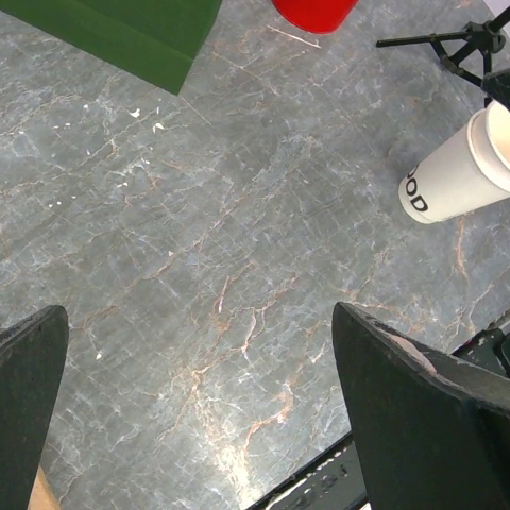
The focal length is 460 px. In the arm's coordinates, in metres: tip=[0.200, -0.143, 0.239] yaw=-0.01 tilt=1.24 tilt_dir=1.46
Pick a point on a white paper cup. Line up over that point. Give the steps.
White paper cup: pixel (489, 165)
Spot straight below the gripper: (114, 376)
Error right in the picture ≈ 0.299 m
Error up in the picture ≈ 0.174 m
Picture right, in the arm's axes = (cos(yaw), sin(yaw)) = (cos(-0.01), sin(-0.01)) = (1.000, -0.010)
Picture up, in the arm's axes = (-sin(yaw), cos(yaw)) = (0.010, 1.000)
Move = error right × picture right + error up × picture up = 0.299 × (1.000, -0.010) + 0.174 × (0.010, 1.000) = (0.301, 0.171) m
Target = tip + move = (0.200, -0.143) + (0.301, 0.171) = (0.501, 0.028) m
Length of the move = √(0.301² + 0.171²) = 0.346 m
Lined up to begin with (within 0.02 m)? 0.346 ≥ 0.02, so no
